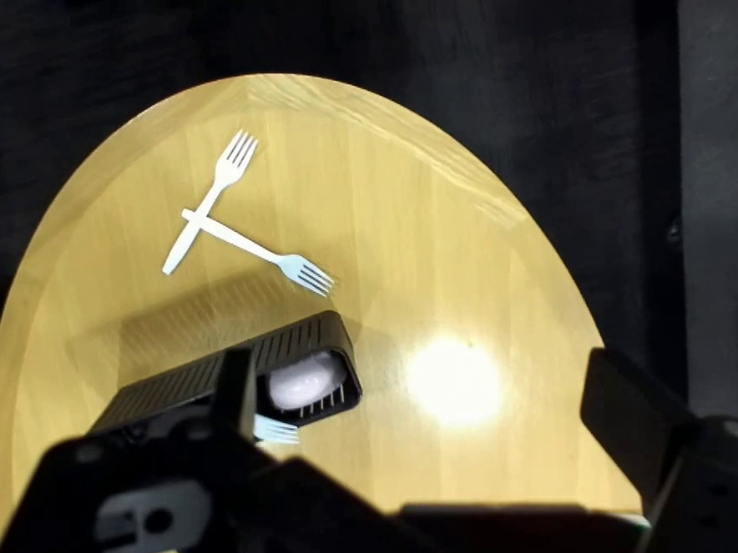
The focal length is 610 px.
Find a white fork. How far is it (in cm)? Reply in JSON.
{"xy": [299, 268], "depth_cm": 62.1}
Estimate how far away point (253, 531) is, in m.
0.092
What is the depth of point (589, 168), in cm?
112.9
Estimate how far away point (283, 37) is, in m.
1.055
